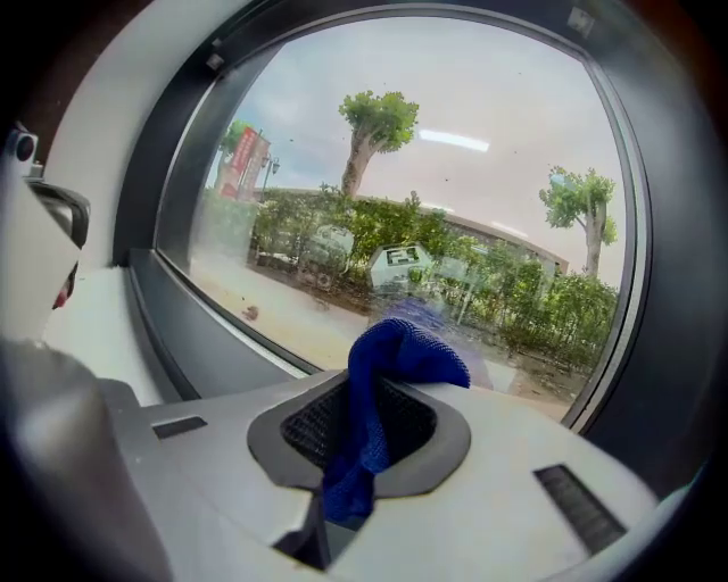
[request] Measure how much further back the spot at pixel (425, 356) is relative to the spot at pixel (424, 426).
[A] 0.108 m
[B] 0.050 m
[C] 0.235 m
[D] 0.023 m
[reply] [D]
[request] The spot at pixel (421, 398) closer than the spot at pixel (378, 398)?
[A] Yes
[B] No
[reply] [A]
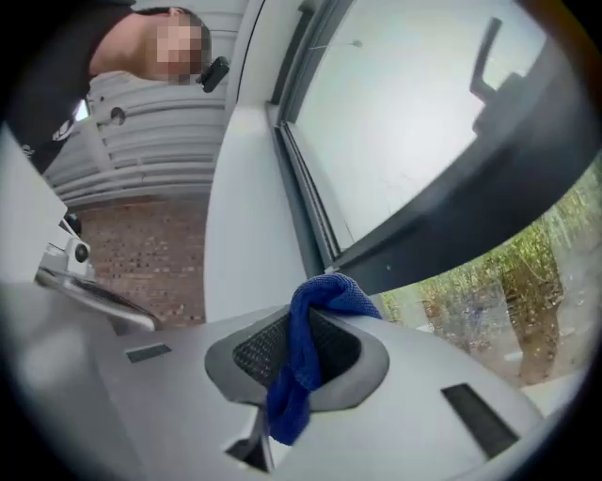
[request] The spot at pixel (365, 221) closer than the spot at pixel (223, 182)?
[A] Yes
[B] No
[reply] [A]
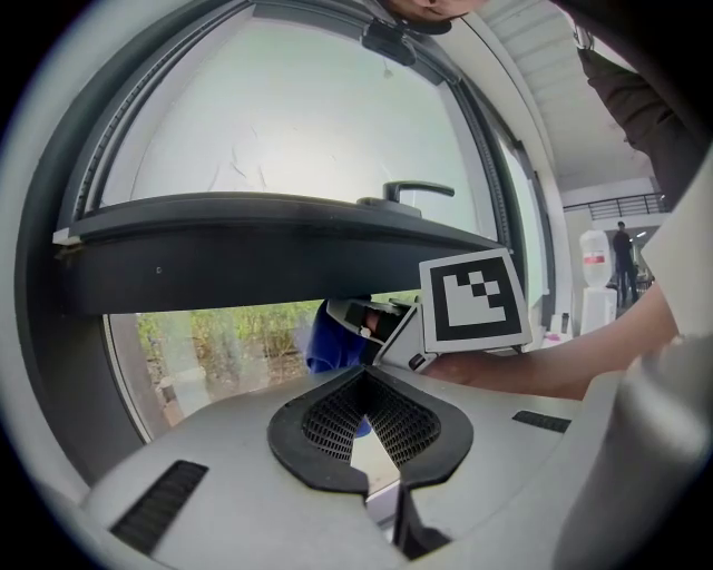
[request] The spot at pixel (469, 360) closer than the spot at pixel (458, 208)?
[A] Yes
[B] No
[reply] [A]
